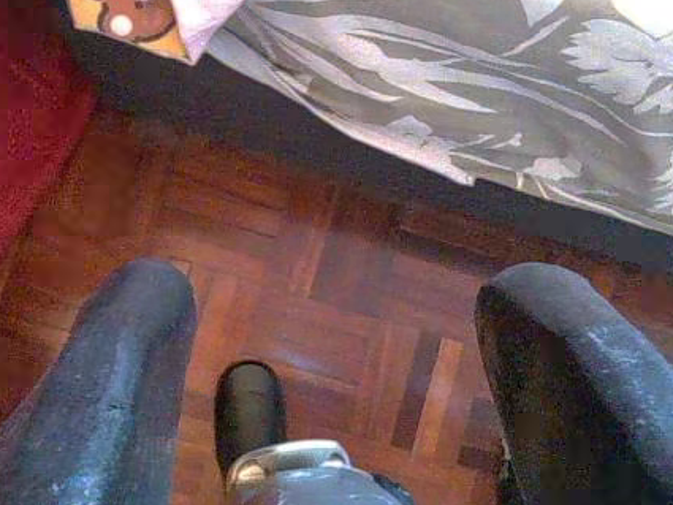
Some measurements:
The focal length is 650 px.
Prompt: Checking: how far is the parquet floor near column 319, row 220 from my camera right now?
[a] 1251 mm
[b] 380 mm
[c] 690 mm
Response: c

Prompt: What distance is point column 7, row 197 from the camera at?
[a] 63 mm
[b] 131 mm
[c] 275 mm
[d] 574 mm
Response: d

Prompt: Tell me how far into the scene point column 121, row 363 sits, measured from the camera.
[a] 67 mm
[b] 116 mm
Response: a

Prompt: how far away is point column 612, row 284 from the camera in this shot
[a] 736 mm
[b] 498 mm
Response: a

Prompt: Could you figure out which of point column 461, row 368 and point column 395, row 135 is farther away?
[a] point column 461, row 368
[b] point column 395, row 135
Response: a

Prompt: What's the camera depth reading for point column 404, row 299?
[a] 429 mm
[b] 696 mm
Response: b

